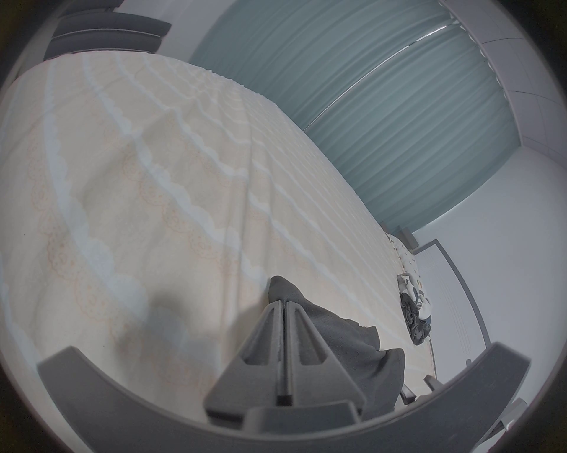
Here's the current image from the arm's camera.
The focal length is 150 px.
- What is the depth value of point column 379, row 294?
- Looks like 13.1 in.
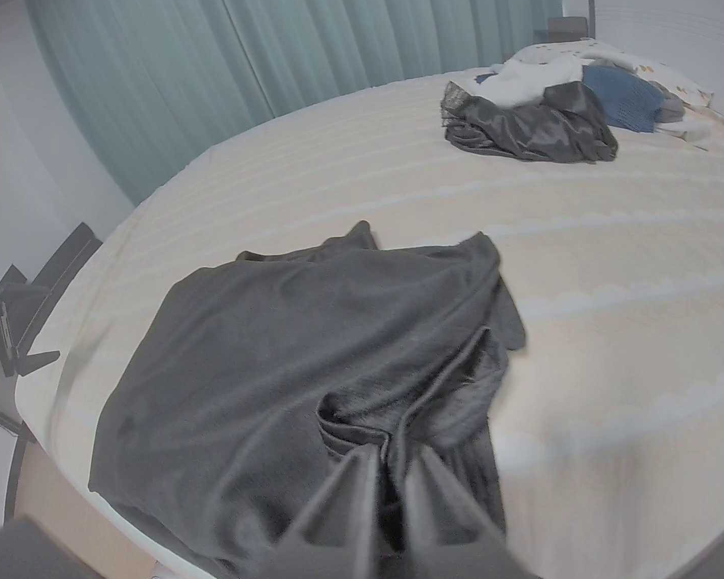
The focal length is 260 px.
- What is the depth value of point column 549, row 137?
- Looks like 8.8 in.
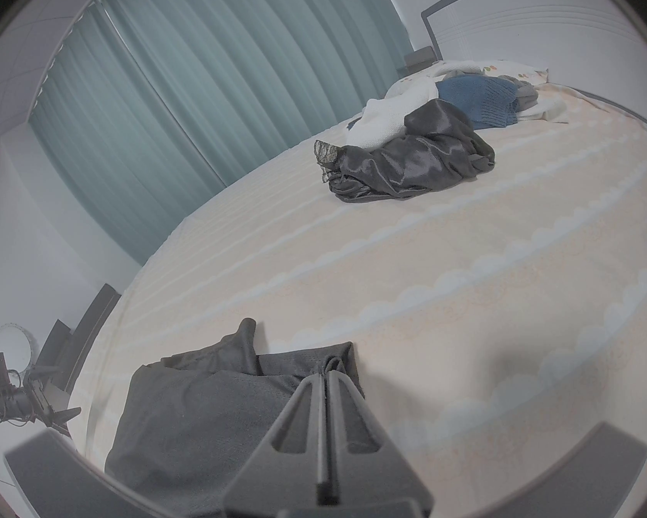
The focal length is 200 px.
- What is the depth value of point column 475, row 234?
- Looks like 5.3 in.
